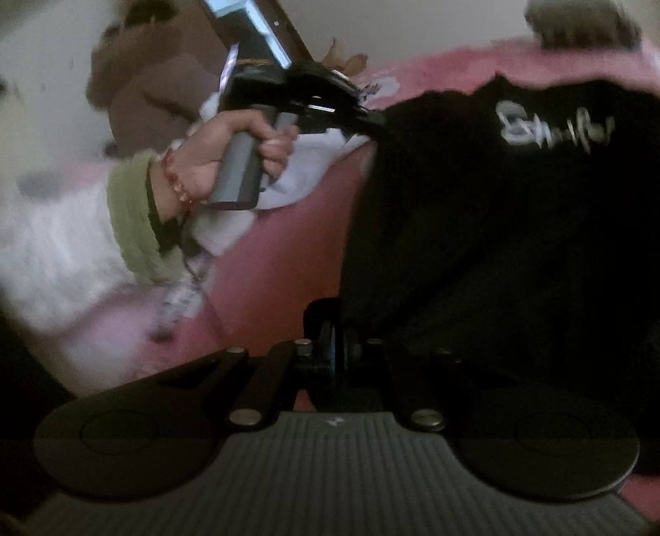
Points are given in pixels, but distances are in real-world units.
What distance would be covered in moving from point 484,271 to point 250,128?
0.24 metres

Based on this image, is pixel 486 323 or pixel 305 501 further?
pixel 486 323

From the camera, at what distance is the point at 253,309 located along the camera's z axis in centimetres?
34.0

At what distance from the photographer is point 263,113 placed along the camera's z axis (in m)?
0.27

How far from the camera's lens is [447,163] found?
31.0cm

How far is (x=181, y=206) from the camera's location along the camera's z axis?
27.4 centimetres

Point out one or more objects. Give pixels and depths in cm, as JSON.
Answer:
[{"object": "black printed garment", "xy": [495, 231], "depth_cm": 22.7}]

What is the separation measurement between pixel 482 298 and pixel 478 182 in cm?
13.4

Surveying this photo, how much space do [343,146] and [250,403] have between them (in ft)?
1.46

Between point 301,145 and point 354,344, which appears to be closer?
point 354,344

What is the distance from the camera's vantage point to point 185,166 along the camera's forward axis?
0.847 feet

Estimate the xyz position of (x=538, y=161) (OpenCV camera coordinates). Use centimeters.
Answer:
(20.1, -11.1, 24.3)

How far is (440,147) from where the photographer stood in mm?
334

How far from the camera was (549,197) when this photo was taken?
0.700 feet

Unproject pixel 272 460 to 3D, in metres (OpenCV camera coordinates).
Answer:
(-0.011, 0.033, 0.047)

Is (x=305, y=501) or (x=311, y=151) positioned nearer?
(x=305, y=501)

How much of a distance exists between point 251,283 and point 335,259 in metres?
0.12

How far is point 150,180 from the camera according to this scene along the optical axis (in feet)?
0.84
